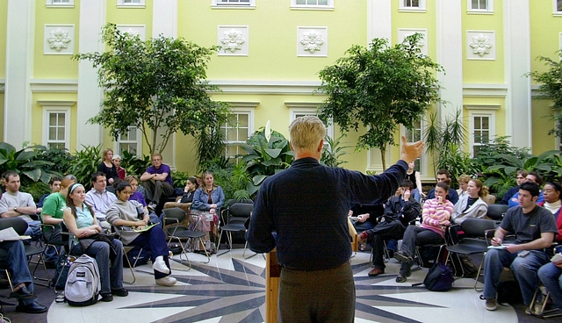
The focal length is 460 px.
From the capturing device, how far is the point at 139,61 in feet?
32.9

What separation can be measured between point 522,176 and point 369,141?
4.12m

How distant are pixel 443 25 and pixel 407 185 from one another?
6639mm

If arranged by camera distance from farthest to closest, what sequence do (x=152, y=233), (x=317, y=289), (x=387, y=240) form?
1. (x=387, y=240)
2. (x=152, y=233)
3. (x=317, y=289)

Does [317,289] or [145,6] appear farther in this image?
[145,6]

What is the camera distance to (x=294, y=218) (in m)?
2.14

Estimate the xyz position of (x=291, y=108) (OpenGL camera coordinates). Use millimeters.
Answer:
(267, 1407, -12164)

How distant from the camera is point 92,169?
10.3 metres

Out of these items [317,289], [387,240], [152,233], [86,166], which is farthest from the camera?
[86,166]

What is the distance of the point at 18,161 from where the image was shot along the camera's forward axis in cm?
1037

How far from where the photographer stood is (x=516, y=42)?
12.2 meters

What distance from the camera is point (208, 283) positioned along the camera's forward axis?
608cm

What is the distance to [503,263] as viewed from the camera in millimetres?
5258

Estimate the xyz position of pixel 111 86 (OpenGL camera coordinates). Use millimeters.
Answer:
(-4030, 1790, -10953)

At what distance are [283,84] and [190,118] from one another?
9.96 ft

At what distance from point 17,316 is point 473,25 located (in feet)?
40.1

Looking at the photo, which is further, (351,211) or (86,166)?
(86,166)

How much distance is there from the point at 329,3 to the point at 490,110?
520 centimetres

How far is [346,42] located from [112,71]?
5.93 metres

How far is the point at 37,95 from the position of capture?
1209 centimetres

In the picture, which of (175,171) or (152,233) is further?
(175,171)

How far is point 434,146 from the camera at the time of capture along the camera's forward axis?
11656mm

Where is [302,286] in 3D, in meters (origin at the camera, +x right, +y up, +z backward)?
(0.10, -0.58, -2.13)
